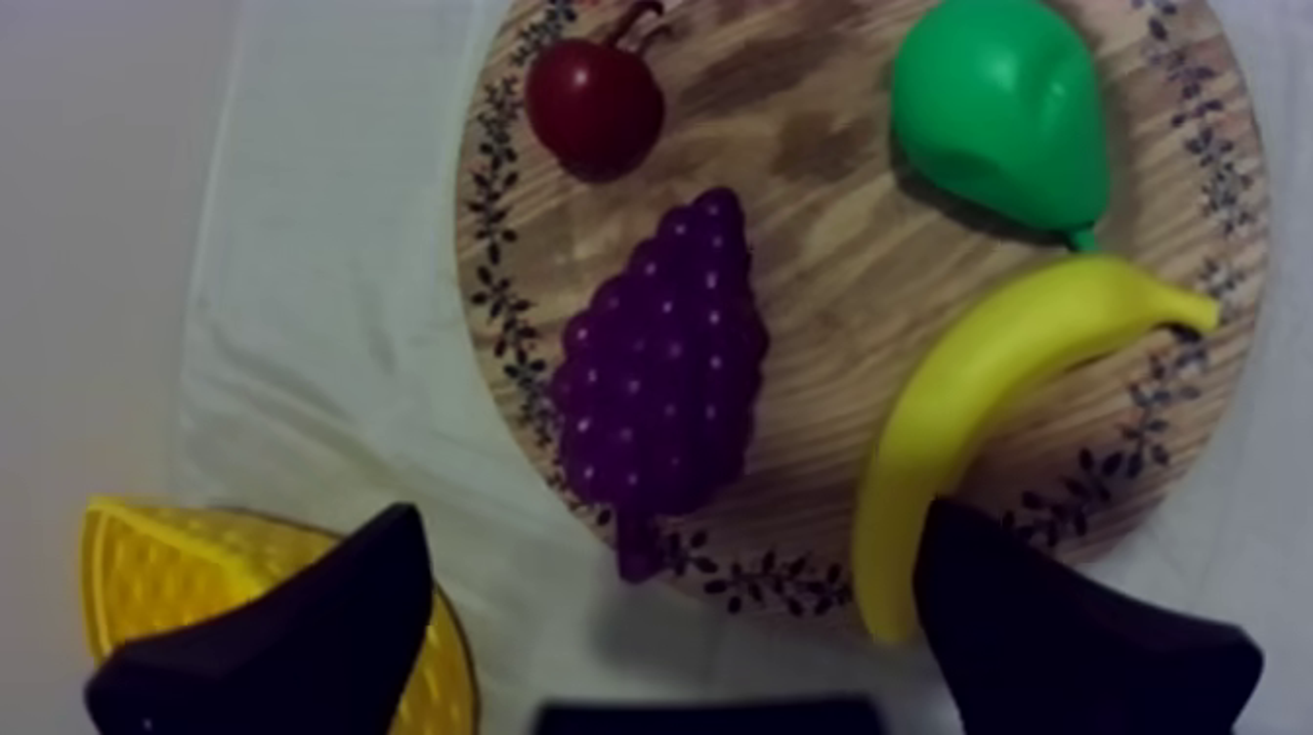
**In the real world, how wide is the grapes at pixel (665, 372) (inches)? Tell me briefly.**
A gripper closing on the grapes at pixel (665, 372) needs an opening of about 3 inches.

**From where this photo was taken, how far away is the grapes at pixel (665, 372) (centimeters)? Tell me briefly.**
From where the picture was taken, the grapes at pixel (665, 372) is about 25 centimeters away.

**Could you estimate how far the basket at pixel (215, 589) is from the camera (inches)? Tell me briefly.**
Measured from the camera, the basket at pixel (215, 589) is 17 inches away.

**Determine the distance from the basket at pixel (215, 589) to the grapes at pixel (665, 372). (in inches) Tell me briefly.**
The basket at pixel (215, 589) and the grapes at pixel (665, 372) are 15 inches apart.

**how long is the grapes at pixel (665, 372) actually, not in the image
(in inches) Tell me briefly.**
Tip to tip, the grapes at pixel (665, 372) measures about 5 inches.

